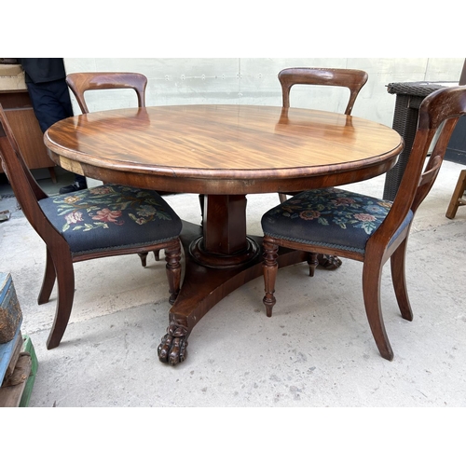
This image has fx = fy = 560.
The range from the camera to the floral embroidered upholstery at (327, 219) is 1.70 m.
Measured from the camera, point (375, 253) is 1.61 m away.
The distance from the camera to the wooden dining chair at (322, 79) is 2.33 m.
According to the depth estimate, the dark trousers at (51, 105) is 2.95 m from the camera.
